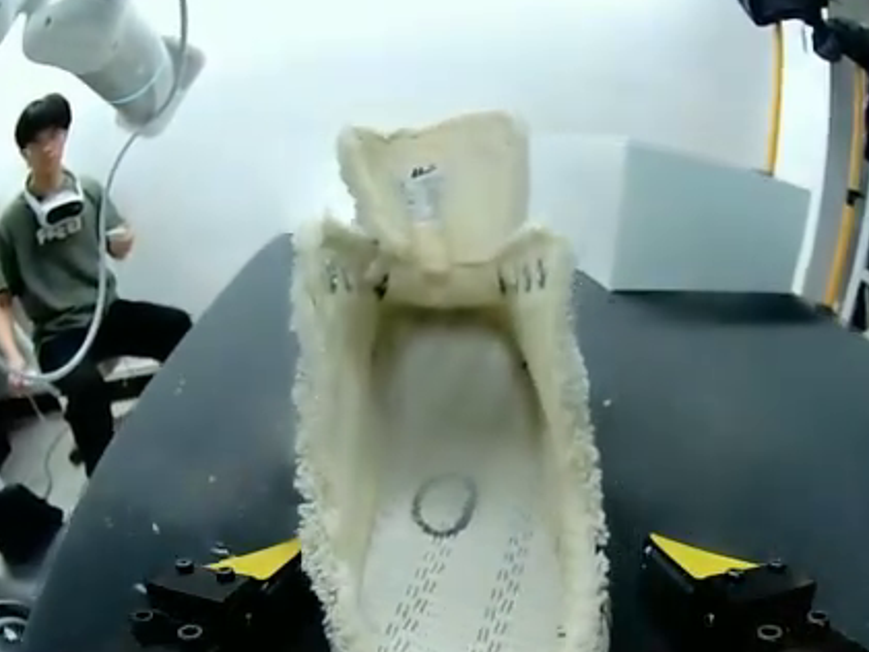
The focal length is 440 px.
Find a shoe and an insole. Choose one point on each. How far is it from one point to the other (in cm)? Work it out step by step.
Shoe: at (453, 531), depth ≈ 14.4 cm
Insole: at (463, 603), depth ≈ 11.9 cm
Difference in the image plane ≈ 1.6 cm
Depth difference = 14.4 - 11.9 = 2.5 cm
Distance = √(difference in the image plane² + depth difference²) = √(1.6² + 2.5²) = 3.0 cm
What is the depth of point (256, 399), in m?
0.23
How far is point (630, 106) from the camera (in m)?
1.36
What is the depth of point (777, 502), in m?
0.17
